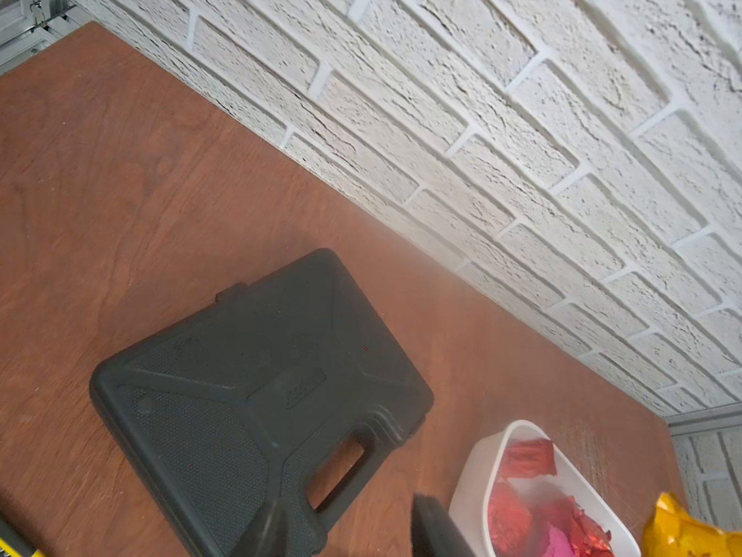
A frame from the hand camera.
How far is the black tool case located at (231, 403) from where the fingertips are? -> 0.193m
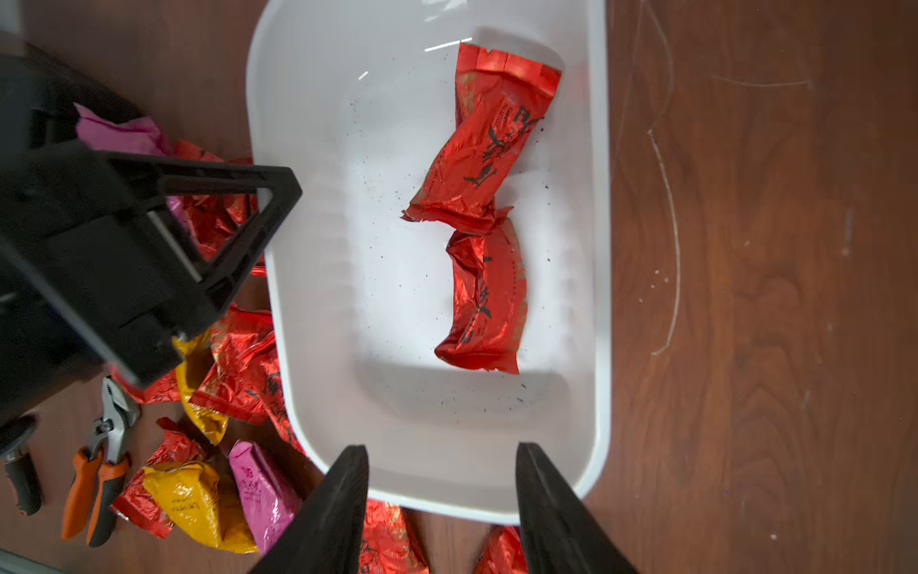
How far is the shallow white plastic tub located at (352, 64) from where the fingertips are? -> 0.213m
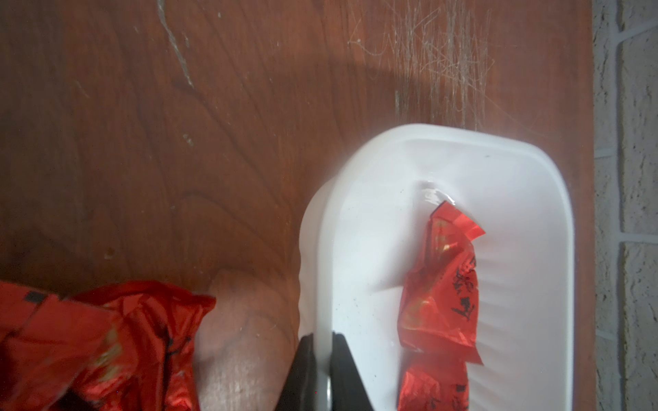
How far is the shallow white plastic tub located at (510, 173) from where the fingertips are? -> 0.149m
